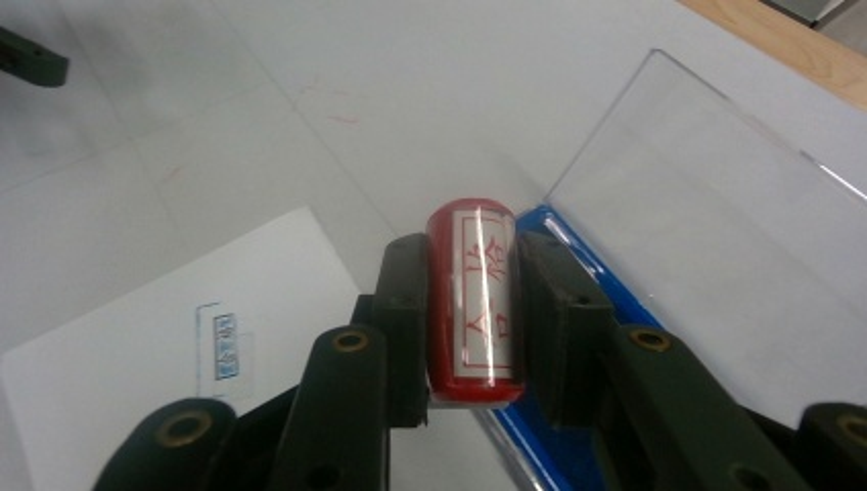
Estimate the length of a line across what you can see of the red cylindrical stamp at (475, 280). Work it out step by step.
Real size ≈ 4.3 cm
Edge pixels: (475, 199), (475, 402)
Size in pixels = 402 - 199 = 203 px
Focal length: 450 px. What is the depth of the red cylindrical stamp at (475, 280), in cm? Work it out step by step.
Distance = focal length * real size / size in pixels = 450 * 4.3 / 203 = 9.5 cm
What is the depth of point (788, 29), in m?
0.354
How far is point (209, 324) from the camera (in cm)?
20.1
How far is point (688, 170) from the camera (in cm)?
25.4
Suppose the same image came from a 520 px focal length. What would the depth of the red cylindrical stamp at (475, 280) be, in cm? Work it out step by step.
Distance = focal length * real size / size in pixels = 520 * 4.3 / 203 = 11.0 cm
